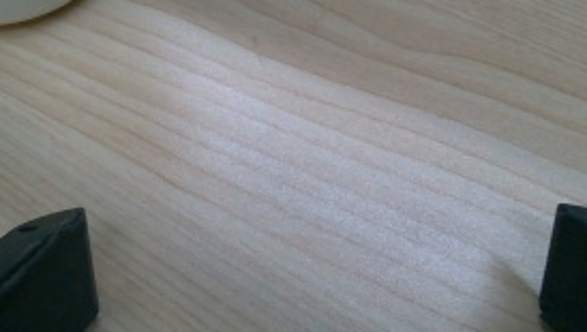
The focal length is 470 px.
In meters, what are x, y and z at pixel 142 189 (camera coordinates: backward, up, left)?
(-0.108, -0.006, 0.035)

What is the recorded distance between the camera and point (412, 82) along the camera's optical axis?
0.415ft

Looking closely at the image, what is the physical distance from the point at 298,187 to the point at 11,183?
6.8 cm

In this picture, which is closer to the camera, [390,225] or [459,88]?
[390,225]

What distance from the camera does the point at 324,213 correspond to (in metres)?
0.107

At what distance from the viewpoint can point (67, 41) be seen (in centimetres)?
13.0

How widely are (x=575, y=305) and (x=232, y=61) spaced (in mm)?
96

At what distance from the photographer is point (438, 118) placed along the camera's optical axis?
0.397 feet

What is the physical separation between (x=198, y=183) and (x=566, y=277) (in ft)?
0.250

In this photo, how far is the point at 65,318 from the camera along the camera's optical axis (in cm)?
7.0

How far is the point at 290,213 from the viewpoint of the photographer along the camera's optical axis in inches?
4.18

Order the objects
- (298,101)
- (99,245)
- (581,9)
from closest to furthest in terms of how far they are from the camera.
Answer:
(99,245)
(298,101)
(581,9)

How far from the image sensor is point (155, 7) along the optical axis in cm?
13.8

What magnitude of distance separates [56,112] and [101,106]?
0.011 metres

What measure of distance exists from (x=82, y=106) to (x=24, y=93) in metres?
0.017

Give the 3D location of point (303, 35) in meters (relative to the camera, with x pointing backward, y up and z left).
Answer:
(-0.134, 0.037, -0.003)

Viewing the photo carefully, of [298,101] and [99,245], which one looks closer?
[99,245]

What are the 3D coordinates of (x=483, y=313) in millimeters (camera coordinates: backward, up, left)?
(-96, -31, -39)

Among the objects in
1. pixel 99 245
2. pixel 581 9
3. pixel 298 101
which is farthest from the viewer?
pixel 581 9

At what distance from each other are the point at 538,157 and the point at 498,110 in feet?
0.052

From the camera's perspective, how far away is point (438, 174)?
11.3 cm

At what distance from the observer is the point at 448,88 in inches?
4.96
